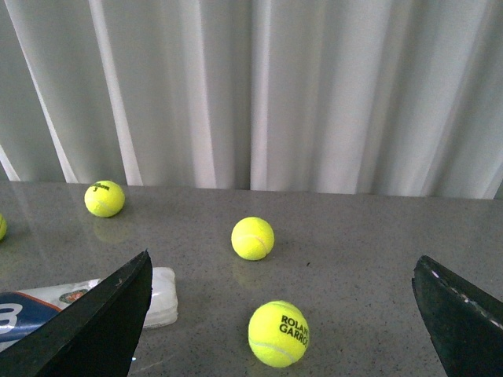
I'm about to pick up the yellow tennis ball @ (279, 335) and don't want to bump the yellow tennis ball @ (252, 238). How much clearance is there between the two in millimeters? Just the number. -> 127
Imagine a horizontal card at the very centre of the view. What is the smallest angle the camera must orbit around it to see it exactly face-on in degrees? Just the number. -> 62
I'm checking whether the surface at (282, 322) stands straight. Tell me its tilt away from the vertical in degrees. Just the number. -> 68
